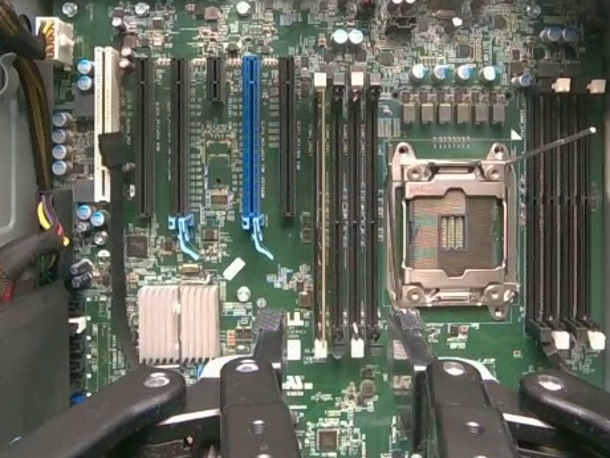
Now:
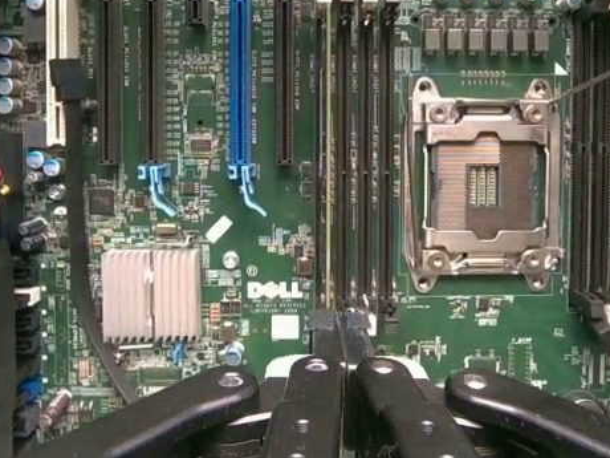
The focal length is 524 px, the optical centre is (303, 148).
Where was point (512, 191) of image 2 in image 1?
[476, 237]
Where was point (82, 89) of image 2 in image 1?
[124, 156]
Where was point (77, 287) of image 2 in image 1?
[117, 317]
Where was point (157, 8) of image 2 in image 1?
[184, 89]
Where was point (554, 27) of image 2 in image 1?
[510, 100]
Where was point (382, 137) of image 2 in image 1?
[368, 192]
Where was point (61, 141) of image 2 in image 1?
[106, 198]
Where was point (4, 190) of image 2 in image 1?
[66, 242]
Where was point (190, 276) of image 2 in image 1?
[210, 308]
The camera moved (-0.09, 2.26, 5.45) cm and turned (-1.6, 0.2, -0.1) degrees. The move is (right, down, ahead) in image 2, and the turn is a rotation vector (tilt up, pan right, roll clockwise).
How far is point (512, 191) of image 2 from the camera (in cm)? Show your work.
Same point in image 1: (476, 237)
Lens distortion: small
With the camera's turn undone = (476, 237) rotated by (1.6, -0.2, 0.1) degrees = (473, 222)
Parallax in x = 473 − 512 = -39 px
Pixels from centre = 473 − 303 = 170 px
Depth = (focal length × move right − pixels from centre × move ahead) / parallax = (524 × (-0.09) − 170 × 5.45) / (-39) = (-47.16 − 926.5) / (-39) = -973.66 / (-39) = 25.0 cm
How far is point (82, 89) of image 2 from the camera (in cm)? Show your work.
Same point in image 1: (124, 156)
Lens distortion: small
With the camera's turn undone = (124, 156) rotated by (1.6, -0.2, 0.1) degrees = (122, 141)
Parallax in y = 141 − 89 = 52 px
Pixels from centre = 141 − 148 = -7 px
Depth = (focal length × move down − pixels from centre × move ahead) / parallax = (524 × 2.26 − (-7) × 5.45) / 52 = (1184.24 − (-38.15)) / 52 = 1222.39 / 52 = 23.5 cm
